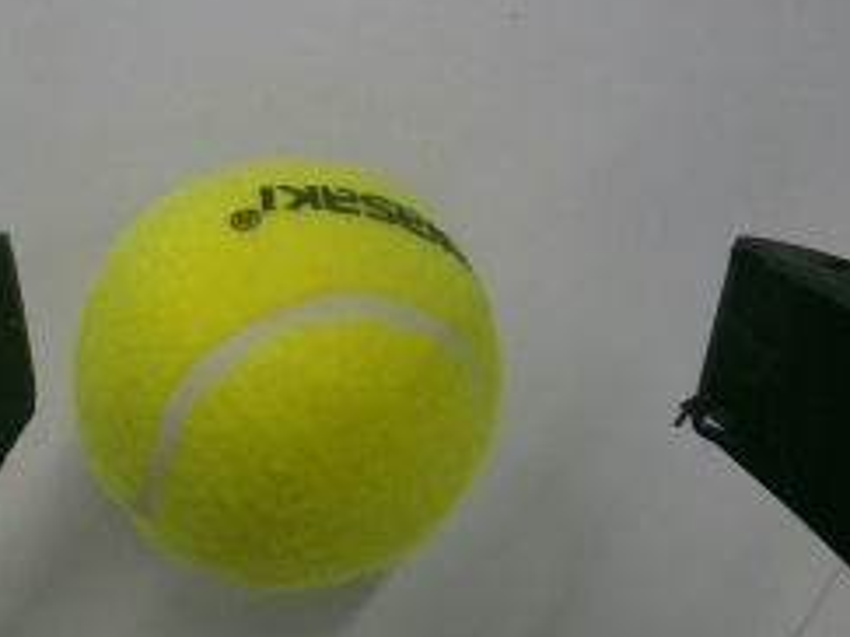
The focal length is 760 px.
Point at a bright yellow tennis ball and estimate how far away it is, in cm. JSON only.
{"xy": [288, 376], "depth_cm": 9.1}
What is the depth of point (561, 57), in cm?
18.3
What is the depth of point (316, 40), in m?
0.173
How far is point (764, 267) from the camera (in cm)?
8.4
